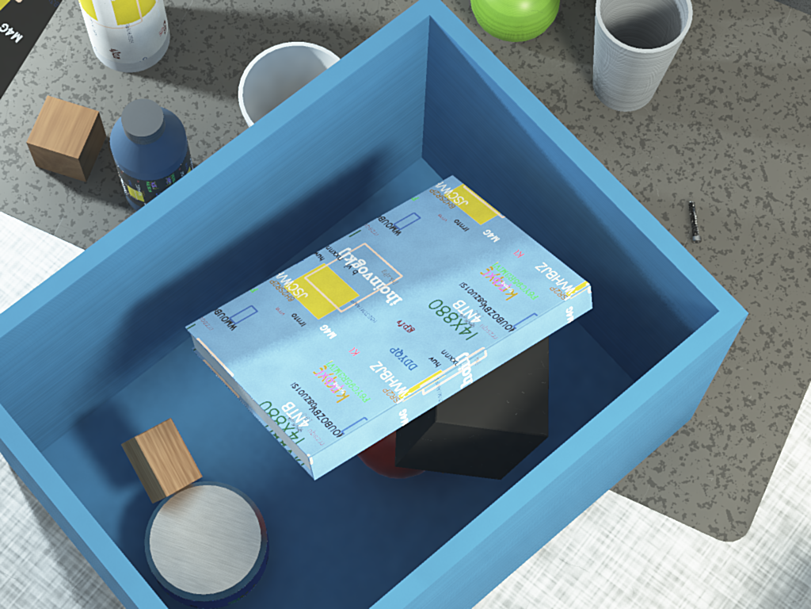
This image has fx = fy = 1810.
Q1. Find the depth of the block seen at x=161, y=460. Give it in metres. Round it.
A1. 1.2 metres

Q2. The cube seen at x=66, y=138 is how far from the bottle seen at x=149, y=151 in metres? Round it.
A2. 0.1 metres

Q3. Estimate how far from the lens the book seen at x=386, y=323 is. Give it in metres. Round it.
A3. 1.1 metres

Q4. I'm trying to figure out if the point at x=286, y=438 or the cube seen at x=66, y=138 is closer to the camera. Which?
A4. the point at x=286, y=438

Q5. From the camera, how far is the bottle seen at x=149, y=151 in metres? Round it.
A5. 1.3 metres

